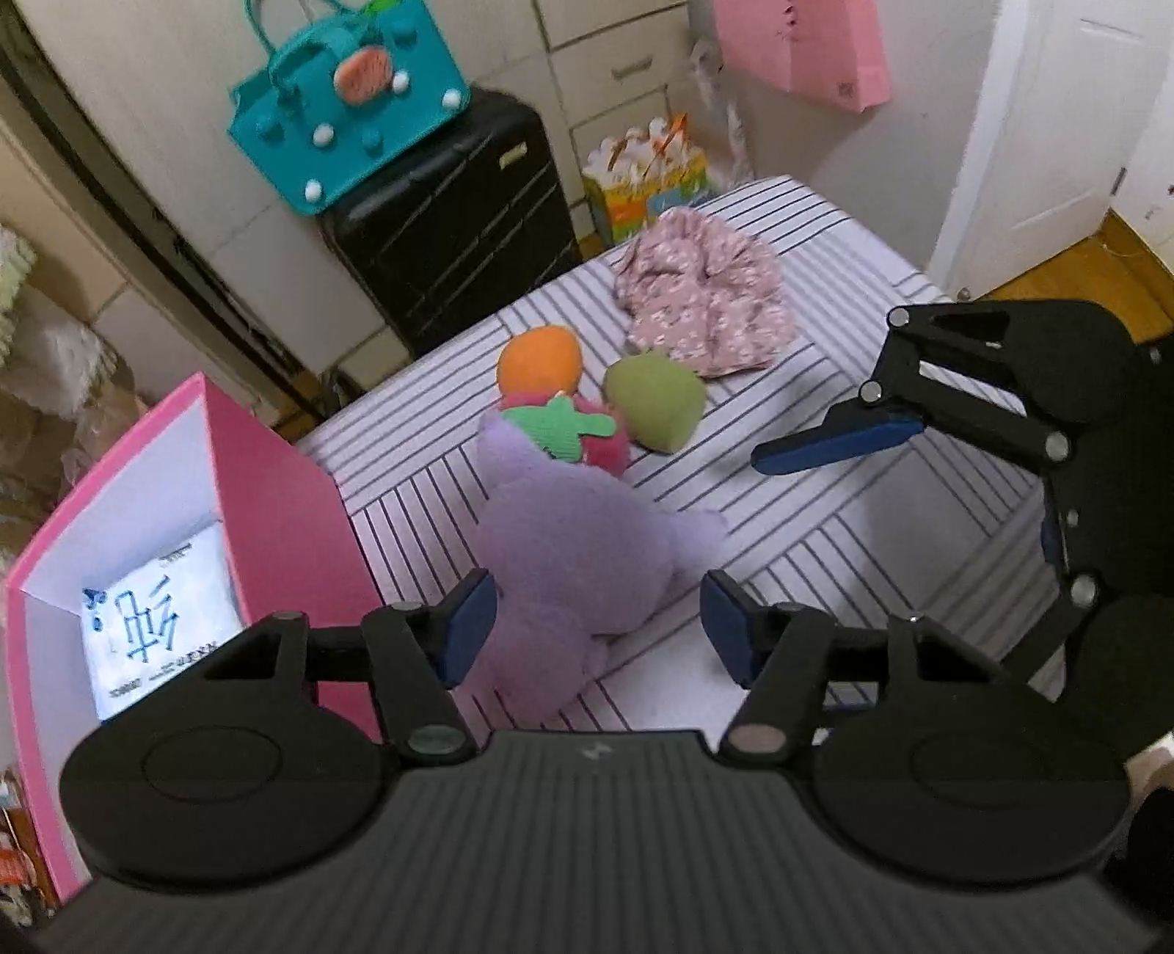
Suppose a calibration error shifted a marker from the purple plush at (x=573, y=558) to the white packet at (x=161, y=616). In which direction is the shift, right or left? Format: JSON

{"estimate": "left"}

Which side of centre would the white packet at (x=161, y=616) appear on in a copy of this photo wrongly mirrored left-to-right twice, right or left? Format: JSON

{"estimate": "left"}

Which side, left or right, should the arm veer to deliberately nudge the teal bag at (x=353, y=95)? Format: JSON

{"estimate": "left"}

